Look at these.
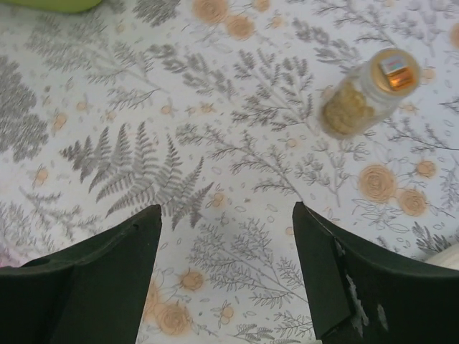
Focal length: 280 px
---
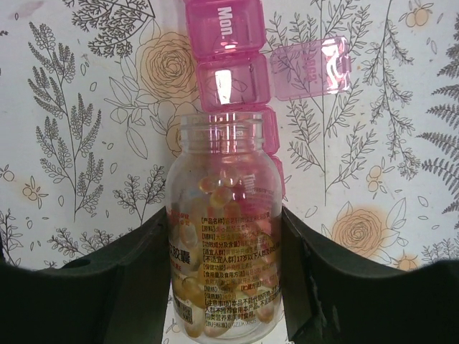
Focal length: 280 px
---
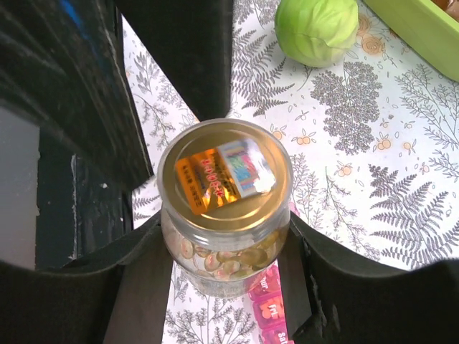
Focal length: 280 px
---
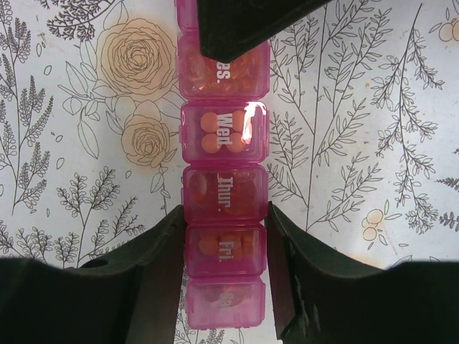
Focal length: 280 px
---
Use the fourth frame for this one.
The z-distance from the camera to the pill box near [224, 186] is 12.9 cm.
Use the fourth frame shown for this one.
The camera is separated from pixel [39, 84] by 14.2 cm.
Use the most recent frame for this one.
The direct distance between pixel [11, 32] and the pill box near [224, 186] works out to 13.0 cm.
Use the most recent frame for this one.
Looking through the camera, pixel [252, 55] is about 11.9 cm away.
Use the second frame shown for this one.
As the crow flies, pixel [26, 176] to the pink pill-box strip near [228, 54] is 13.4 cm.
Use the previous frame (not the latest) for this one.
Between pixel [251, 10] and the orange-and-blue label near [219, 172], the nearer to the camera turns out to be the orange-and-blue label near [219, 172].
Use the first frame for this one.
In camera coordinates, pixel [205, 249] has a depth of 27.3 cm.
